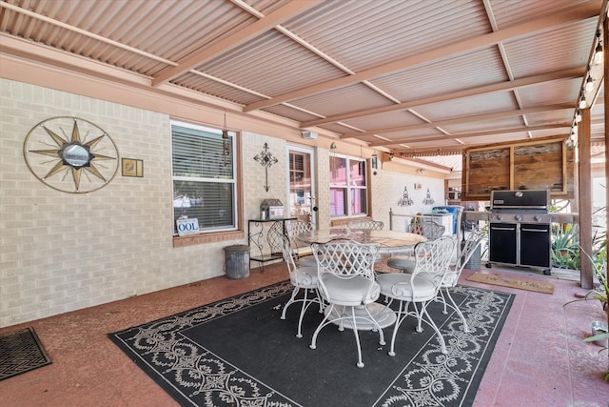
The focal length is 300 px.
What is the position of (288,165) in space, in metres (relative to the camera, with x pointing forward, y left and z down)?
(6.17, 0.32, -0.78)

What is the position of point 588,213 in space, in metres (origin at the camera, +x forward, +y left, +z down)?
(4.14, -3.92, 0.14)

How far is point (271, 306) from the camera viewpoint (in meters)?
3.56

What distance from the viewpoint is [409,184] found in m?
11.1

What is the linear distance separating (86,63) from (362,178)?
6.62 meters

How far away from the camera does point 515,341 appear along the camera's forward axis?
2643 millimetres

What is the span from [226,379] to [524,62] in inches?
174

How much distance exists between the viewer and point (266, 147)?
566 centimetres

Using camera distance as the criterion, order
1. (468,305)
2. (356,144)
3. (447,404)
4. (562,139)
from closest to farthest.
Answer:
(447,404) < (468,305) < (562,139) < (356,144)

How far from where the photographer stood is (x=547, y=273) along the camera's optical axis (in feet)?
15.8

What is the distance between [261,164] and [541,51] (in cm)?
418

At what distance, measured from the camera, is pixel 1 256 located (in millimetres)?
3008

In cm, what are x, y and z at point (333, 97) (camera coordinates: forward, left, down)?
(467, -45, -164)

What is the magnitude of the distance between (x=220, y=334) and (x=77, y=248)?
6.75 feet

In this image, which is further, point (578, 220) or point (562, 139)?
point (562, 139)

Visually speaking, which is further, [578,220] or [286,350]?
[578,220]

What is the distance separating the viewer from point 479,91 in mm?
4227

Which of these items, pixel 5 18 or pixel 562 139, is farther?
pixel 562 139

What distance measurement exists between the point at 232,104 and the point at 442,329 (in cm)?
425

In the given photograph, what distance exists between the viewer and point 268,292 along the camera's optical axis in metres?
4.10

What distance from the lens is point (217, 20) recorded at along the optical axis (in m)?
2.67

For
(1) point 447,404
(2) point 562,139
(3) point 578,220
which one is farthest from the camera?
(2) point 562,139

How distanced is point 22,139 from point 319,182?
4.92m
